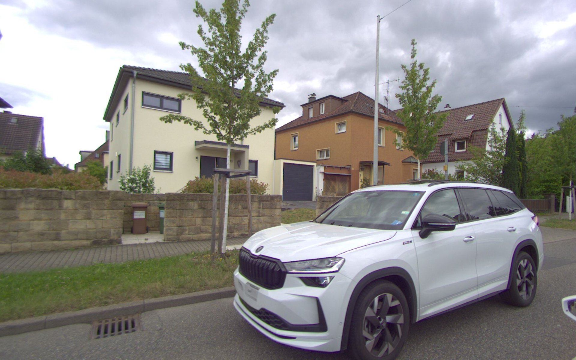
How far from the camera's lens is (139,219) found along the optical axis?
8.88 m

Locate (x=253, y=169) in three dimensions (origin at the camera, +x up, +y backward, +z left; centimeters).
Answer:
(76, -1885, 234)

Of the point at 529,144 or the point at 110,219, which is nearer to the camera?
the point at 110,219

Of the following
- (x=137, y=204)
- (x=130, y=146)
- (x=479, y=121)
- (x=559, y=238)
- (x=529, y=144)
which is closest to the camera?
(x=137, y=204)

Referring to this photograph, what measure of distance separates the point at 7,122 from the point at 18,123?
87cm

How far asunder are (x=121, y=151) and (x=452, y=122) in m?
29.9

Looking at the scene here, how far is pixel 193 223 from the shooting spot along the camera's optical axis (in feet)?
27.4

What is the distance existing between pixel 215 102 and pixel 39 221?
16.5 ft

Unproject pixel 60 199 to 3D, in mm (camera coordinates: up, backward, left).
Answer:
(-377, -6858, 5324)

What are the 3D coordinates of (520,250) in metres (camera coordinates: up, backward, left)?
(-0.90, -4.07, -3.16)

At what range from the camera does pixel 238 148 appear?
16.6 metres

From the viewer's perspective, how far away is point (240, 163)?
1691 cm

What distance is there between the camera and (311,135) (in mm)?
24976

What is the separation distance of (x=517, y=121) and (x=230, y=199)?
1976cm

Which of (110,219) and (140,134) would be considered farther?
(140,134)

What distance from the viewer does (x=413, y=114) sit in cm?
936

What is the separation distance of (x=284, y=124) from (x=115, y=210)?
22873mm

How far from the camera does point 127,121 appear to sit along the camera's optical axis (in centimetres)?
1458

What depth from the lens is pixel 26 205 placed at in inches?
257

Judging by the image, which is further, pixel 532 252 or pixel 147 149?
pixel 147 149

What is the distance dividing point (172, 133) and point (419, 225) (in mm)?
15148

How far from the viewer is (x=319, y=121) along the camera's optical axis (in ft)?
79.3

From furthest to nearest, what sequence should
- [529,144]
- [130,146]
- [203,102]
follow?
1. [529,144]
2. [130,146]
3. [203,102]
